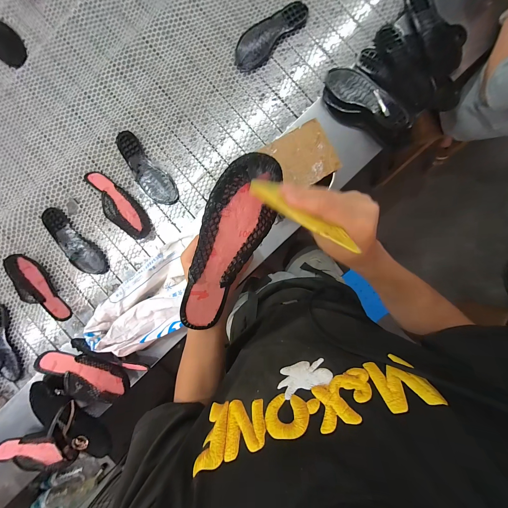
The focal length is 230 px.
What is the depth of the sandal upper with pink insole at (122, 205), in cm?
69.2
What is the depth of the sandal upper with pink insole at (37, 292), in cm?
68.8
